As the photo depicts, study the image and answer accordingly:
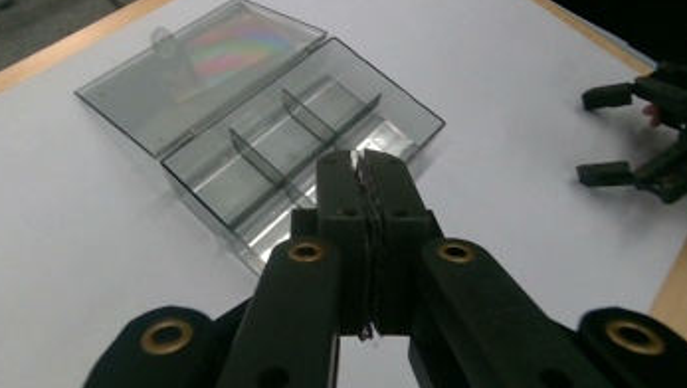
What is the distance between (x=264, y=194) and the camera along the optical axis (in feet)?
1.09

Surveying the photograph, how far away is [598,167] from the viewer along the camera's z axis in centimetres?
37.5

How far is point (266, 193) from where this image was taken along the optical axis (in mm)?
332

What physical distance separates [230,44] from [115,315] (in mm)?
257

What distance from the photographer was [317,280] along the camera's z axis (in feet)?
0.23

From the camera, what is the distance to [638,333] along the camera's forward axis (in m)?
0.06

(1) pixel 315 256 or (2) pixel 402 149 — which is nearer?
(1) pixel 315 256

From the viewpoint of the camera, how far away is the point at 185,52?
1.281 ft

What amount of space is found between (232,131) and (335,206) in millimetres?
269

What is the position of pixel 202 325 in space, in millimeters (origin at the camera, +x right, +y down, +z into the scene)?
(-21, 19, 62)

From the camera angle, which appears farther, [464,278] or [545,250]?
[545,250]

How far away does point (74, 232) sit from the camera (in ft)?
0.99

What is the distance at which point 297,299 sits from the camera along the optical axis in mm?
65

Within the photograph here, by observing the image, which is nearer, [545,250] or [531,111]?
[545,250]

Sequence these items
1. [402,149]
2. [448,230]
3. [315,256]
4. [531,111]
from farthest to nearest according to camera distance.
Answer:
1. [531,111]
2. [402,149]
3. [448,230]
4. [315,256]

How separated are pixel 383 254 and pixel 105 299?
26.8 cm

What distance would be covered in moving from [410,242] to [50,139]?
1.156 ft

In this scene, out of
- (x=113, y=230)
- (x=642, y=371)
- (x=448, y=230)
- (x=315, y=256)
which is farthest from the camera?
(x=448, y=230)

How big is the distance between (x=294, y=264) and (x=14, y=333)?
290 millimetres

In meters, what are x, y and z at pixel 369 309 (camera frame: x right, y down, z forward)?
(0.005, 0.024, 0.091)

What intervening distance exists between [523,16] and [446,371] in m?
0.52

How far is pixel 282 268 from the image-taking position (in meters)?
0.07

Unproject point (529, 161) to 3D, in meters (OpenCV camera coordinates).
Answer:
(0.171, -0.030, 0.402)
